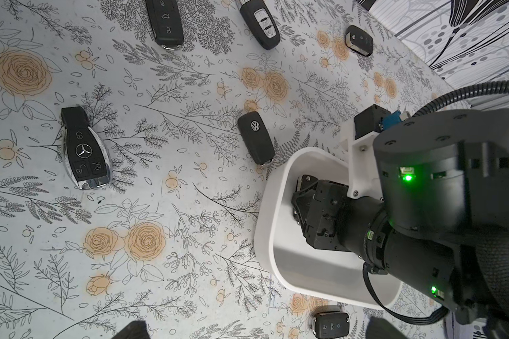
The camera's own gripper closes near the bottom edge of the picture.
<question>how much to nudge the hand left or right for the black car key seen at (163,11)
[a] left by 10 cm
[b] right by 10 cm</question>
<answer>a</answer>
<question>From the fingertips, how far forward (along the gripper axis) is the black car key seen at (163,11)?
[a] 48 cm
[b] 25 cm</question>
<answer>b</answer>
